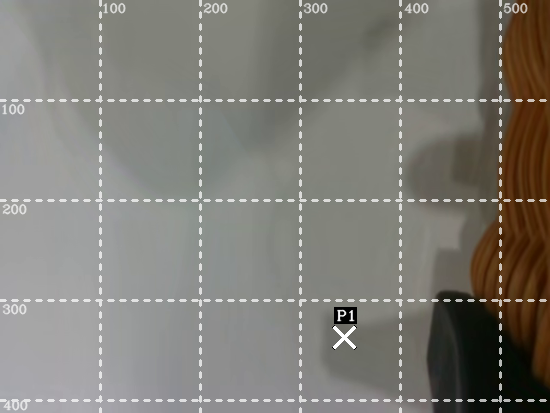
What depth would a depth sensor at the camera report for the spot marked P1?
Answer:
217 millimetres
